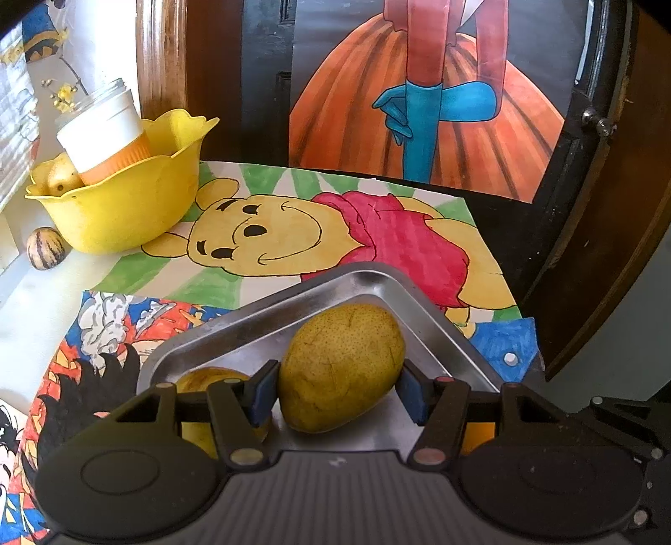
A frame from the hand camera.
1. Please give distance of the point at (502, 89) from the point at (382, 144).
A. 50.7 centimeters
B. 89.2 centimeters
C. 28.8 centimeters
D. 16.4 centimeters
C
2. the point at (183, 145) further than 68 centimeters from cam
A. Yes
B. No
B
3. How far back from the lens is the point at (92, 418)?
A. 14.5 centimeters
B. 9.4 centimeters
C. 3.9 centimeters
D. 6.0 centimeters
A
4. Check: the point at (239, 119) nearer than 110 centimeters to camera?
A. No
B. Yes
B
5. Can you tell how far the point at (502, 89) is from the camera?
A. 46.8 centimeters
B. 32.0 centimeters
A
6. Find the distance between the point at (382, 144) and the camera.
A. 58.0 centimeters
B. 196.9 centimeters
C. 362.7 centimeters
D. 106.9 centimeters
A
